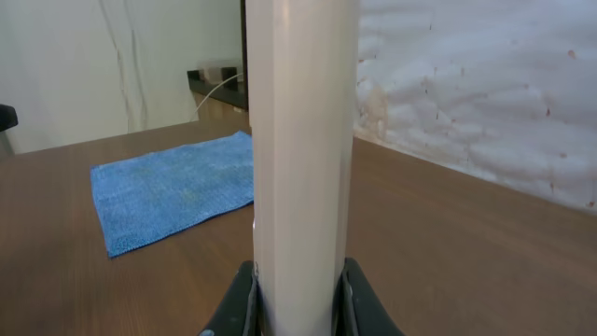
Prompt: How much distance separates the camera from the white barrel at column 300, row 160? Round it.
Response: 6 centimeters, roughly.

Prompt: How much distance separates the camera from the spot at pixel column 552, row 122? Round it.
Response: 37 centimeters, roughly.

Prompt: How much distance separates the camera from the spot at pixel column 451, row 255? Round it.
Response: 31 centimeters, roughly.

Prompt: How much distance separates the camera from the spot at pixel column 212, row 156? Round it.
Response: 57 centimeters, roughly.

Prompt: How much distance separates the camera from the spot at pixel column 451, row 120? Round it.
Response: 48 centimeters, roughly.

